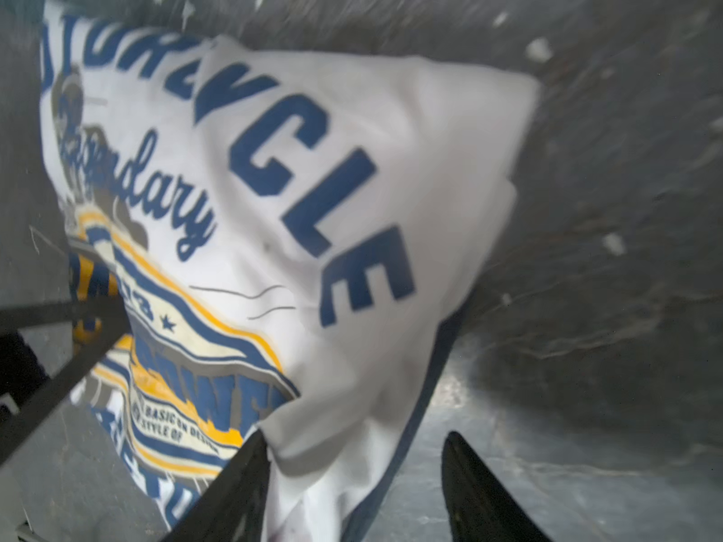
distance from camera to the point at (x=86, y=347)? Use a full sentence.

As far as I can tell, the point at (x=86, y=347) is 147 mm from the camera.

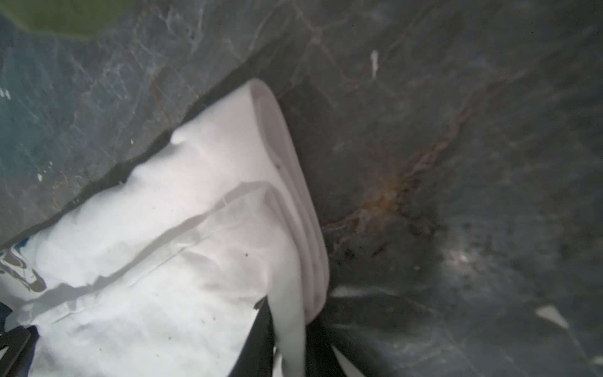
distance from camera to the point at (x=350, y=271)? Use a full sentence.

As far as I can tell, the point at (x=350, y=271) is 81 mm from the camera.

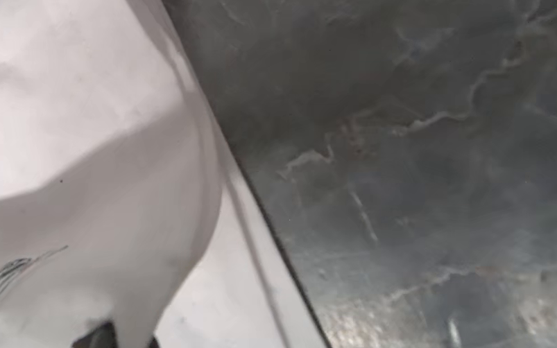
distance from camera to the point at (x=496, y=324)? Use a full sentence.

As far as I can tell, the point at (x=496, y=324) is 147 mm from the camera.

